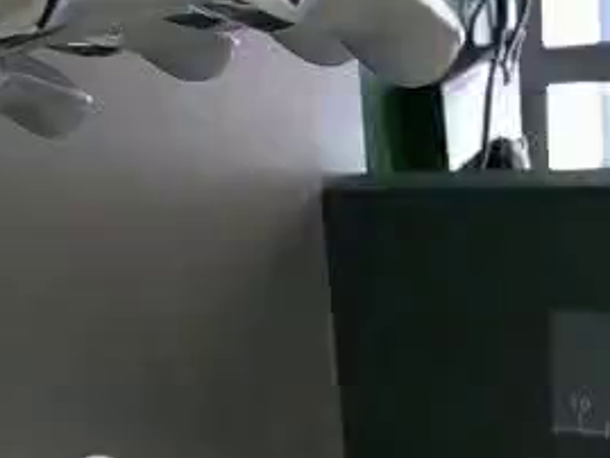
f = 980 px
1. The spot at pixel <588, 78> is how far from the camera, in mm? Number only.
2425
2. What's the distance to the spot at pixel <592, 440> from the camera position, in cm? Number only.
32.9
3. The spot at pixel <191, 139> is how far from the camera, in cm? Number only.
29.1
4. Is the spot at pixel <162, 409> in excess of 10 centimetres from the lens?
yes
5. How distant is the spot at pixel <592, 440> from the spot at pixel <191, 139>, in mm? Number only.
166
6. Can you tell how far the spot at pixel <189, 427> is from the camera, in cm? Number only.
29.0
